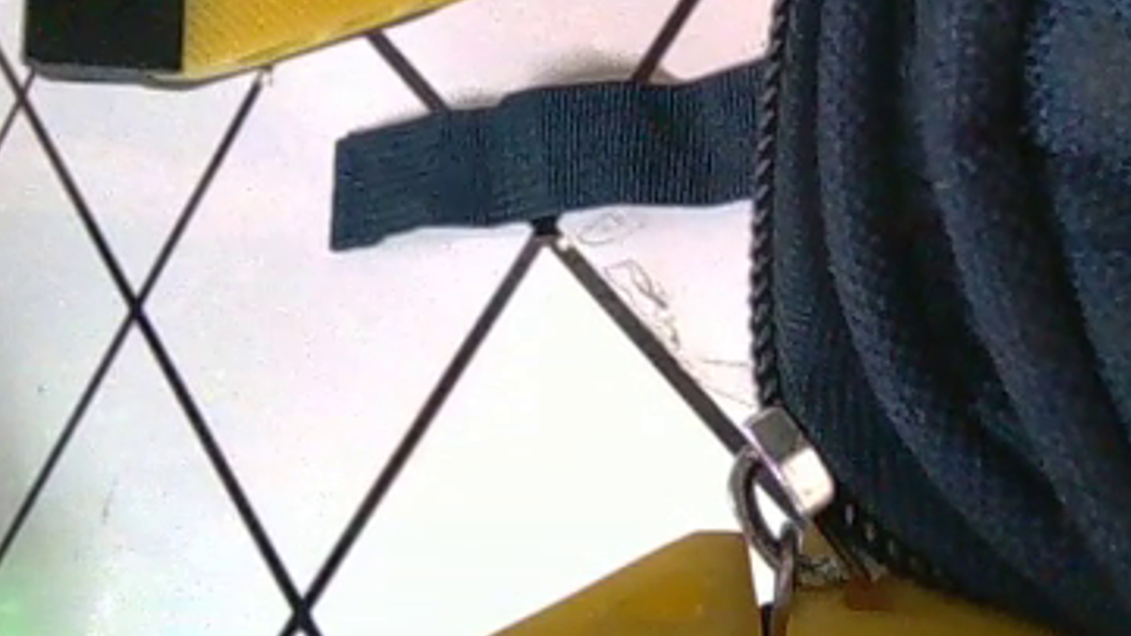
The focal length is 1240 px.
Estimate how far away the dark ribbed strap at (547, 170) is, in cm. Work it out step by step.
True size ≈ 2.3 cm
Edges: (538, 92), (553, 213)
Size in pixels = √((553 - 538)² + (213 - 92)²) = 122 px
Depth = focal length × true size / size in pixels = 1240 × 2.3 / 122 = 23.4 cm
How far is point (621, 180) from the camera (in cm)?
22.1
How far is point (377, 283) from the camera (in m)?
0.26
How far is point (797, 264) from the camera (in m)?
0.08
